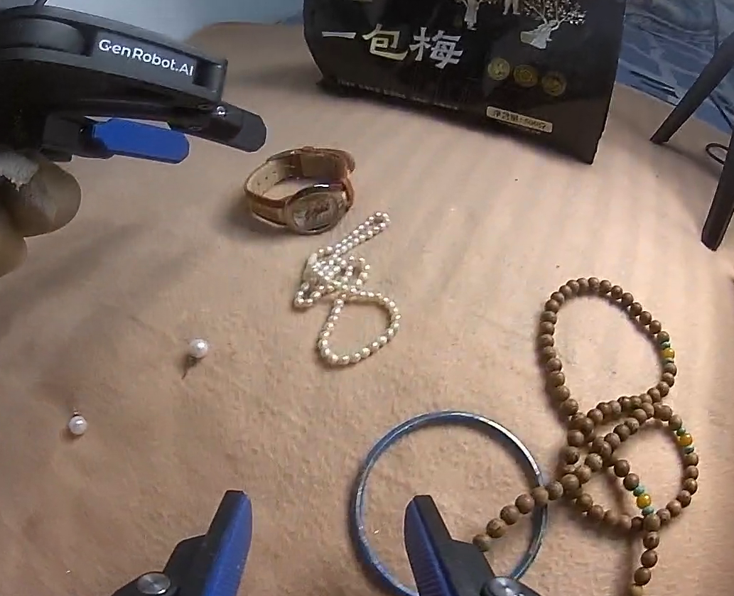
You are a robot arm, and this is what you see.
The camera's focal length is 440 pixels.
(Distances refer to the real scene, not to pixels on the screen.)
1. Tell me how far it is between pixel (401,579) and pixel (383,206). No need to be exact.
Straight line: 19 cm.
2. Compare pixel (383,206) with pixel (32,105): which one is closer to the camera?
The closer one is pixel (32,105).
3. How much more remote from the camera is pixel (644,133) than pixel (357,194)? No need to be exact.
Pixel (644,133) is farther by 6 cm.
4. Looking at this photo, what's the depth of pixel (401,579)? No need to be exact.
I'd say 12 cm.
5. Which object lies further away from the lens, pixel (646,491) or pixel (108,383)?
Pixel (108,383) is farther.
